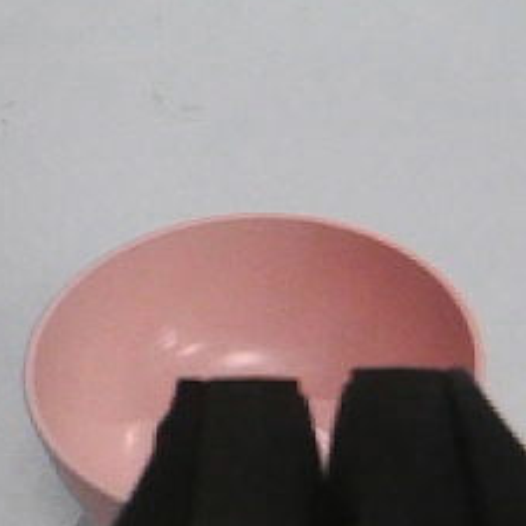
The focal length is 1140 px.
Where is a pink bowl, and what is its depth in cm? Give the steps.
Location: (239, 293)
Edge pixels: (31, 415), (434, 271)
Size in the image = √((434 − 31)² + (415 − 271)²) = 428 px
Real size ≈ 14.2 cm
Depth = focal length × real size / size in the image = 1140 × 14.2 / 428 = 37.8 cm
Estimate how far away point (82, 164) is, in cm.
53.9
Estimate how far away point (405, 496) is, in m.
0.091
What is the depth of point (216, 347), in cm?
39.3
